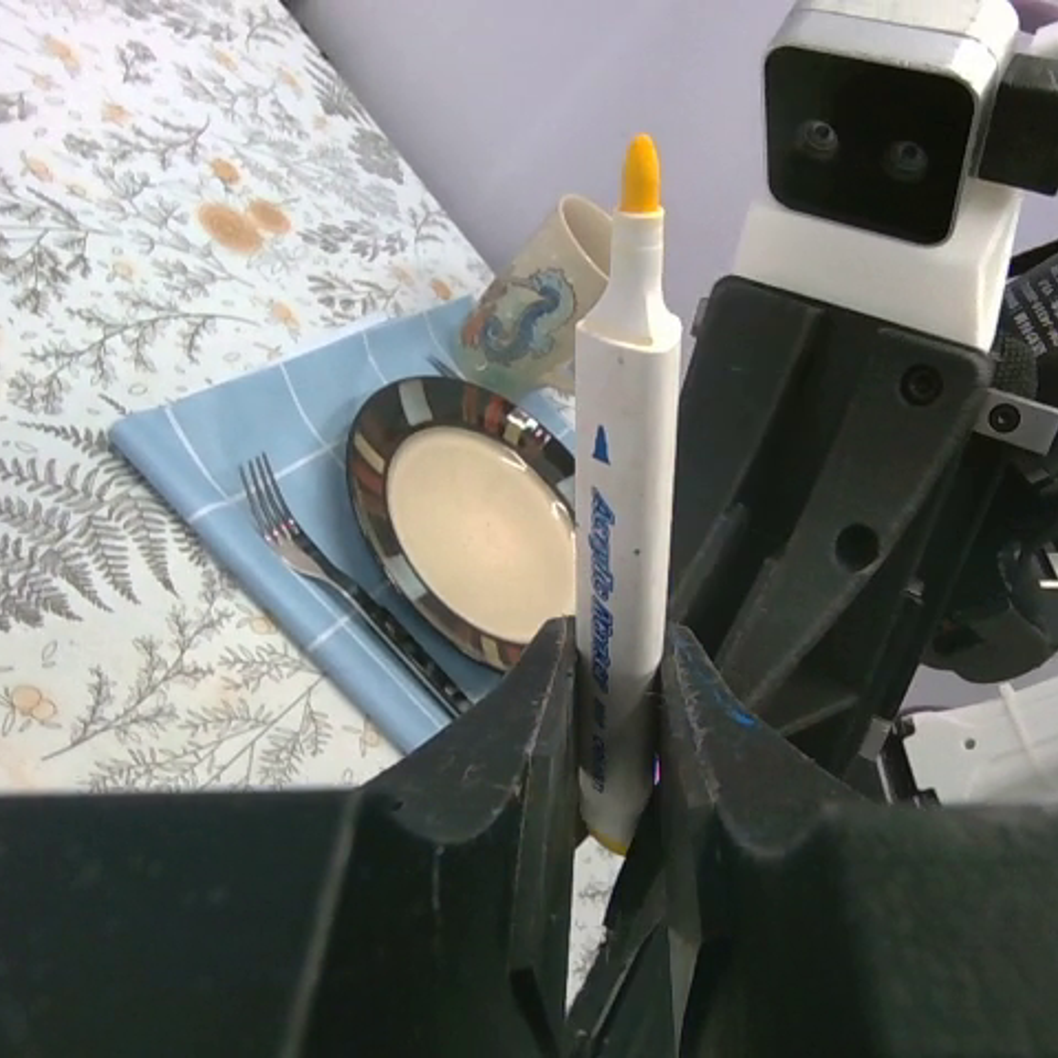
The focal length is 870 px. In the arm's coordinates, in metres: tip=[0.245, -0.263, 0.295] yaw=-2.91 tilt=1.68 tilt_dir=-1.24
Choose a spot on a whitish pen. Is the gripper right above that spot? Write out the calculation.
Whitish pen: pixel (618, 441)
Going straight down, the gripper lands at: (51, 1035)
Gap right in the image ≈ -0.036 m, after correcting for the viewing angle (in raw pixels, the point is right of the landing spot)
Gap up in the image ≈ -0.016 m, after correcting for the viewing angle (in raw pixels, the point is above the landing spot)
Image right, in the arm's axes = (cos(yaw), sin(yaw)) = (cos(-2.91), sin(-2.91)) = (-0.973, -0.230)
Image up, in the arm's axes = (-sin(yaw), cos(yaw)) = (0.230, -0.973)
Move = gap right × image right + gap up × image up = -0.036 × (-0.973, -0.230) + (-0.016) × (0.230, -0.973) = (0.031, 0.024) m
New position = tip + move = (0.245, -0.263) + (0.031, 0.024) = (0.276, -0.239) m
Distance to move = √(0.031² + 0.024²) = 0.039 m
Lined up (within 0.02 m)? 0.039 ≥ 0.02, so no
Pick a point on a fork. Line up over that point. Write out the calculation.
Fork: pixel (303, 541)
Going straight down, the gripper lands at: (51, 1035)
Gap right in the image ≈ 0.010 m
Gap up in the image ≈ 0.237 m
Image right, in the arm's axes = (cos(yaw), sin(yaw)) = (cos(-2.91), sin(-2.91)) = (-0.973, -0.230)
Image up, in the arm's axes = (-sin(yaw), cos(yaw)) = (0.230, -0.973)
Move = gap right × image right + gap up × image up = 0.010 × (-0.973, -0.230) + 0.237 × (0.230, -0.973) = (0.045, -0.233) m
New position = tip + move = (0.245, -0.263) + (0.045, -0.233) = (0.290, -0.496) m
Distance to move = √(0.045² + (-0.233)²) = 0.237 m
Already lined up (within 0.02 m)? 0.237 ≥ 0.02, so no
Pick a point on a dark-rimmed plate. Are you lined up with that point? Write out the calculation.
Dark-rimmed plate: pixel (463, 508)
Going straight down, the gripper lands at: (51, 1035)
Gap right in the image ≈ 0.091 m
Gap up in the image ≈ 0.323 m
Image right, in the arm's axes = (cos(yaw), sin(yaw)) = (cos(-2.91), sin(-2.91)) = (-0.973, -0.230)
Image up, in the arm's axes = (-sin(yaw), cos(yaw)) = (0.230, -0.973)
Move = gap right × image right + gap up × image up = 0.091 × (-0.973, -0.230) + 0.323 × (0.230, -0.973) = (-0.014, -0.335) m
New position = tip + move = (0.245, -0.263) + (-0.014, -0.335) = (0.231, -0.598) m
Distance to move = √((-0.014)² + (-0.335)²) = 0.335 m
Lined up (within 0.02 m)? 0.335 ≥ 0.02, so no
